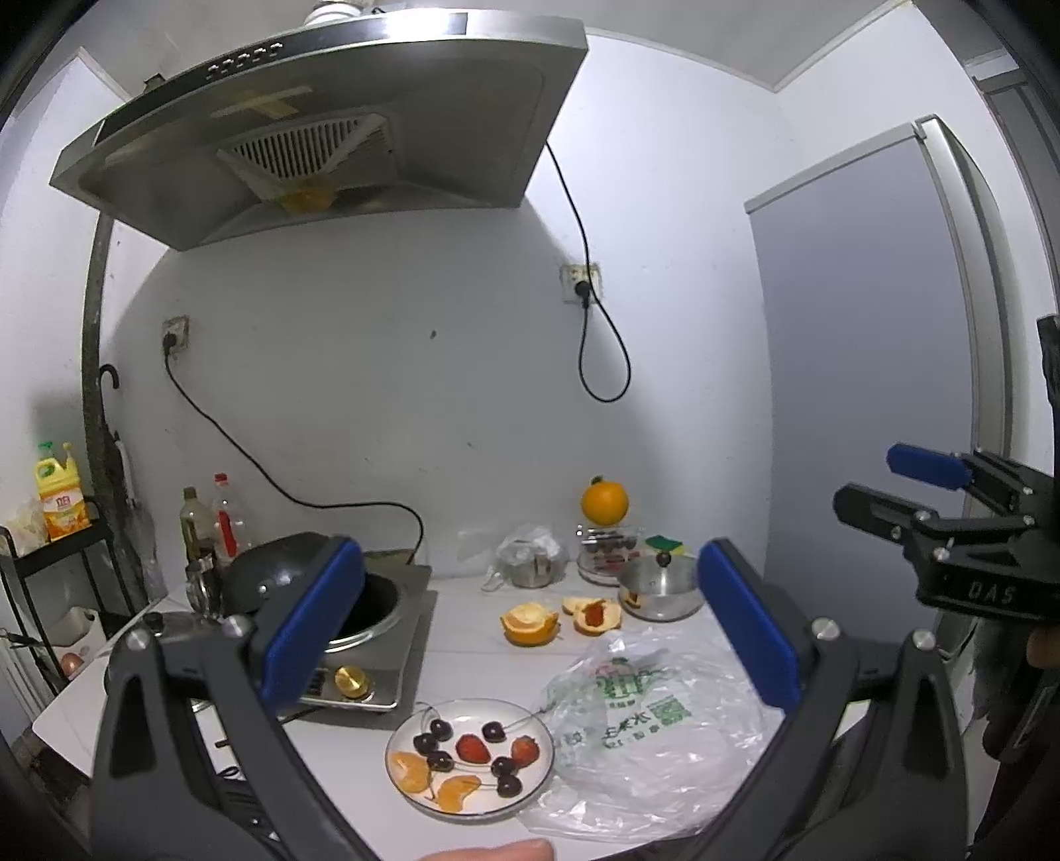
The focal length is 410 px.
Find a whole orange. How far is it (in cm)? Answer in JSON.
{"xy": [605, 504], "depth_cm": 76.1}
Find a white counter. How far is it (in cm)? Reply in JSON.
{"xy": [464, 636], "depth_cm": 62.5}
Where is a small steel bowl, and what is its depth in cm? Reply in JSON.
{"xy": [663, 587], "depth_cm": 62.8}
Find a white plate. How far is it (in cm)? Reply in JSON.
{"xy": [538, 762], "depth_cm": 33.0}
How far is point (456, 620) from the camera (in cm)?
67.9
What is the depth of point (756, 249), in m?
0.721
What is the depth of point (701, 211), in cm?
92.3
